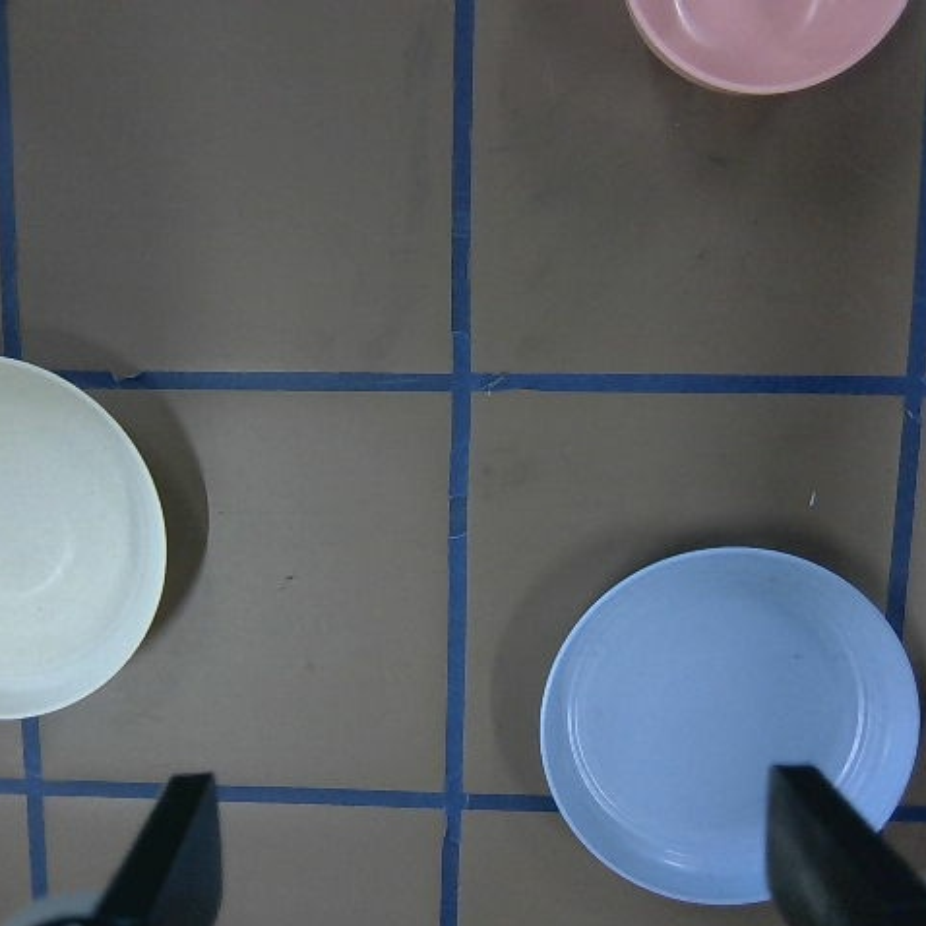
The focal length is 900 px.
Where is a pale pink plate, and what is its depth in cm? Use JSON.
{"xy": [746, 47], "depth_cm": 44.8}
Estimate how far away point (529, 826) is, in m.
0.521
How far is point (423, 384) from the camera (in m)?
0.488
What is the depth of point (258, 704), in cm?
51.8
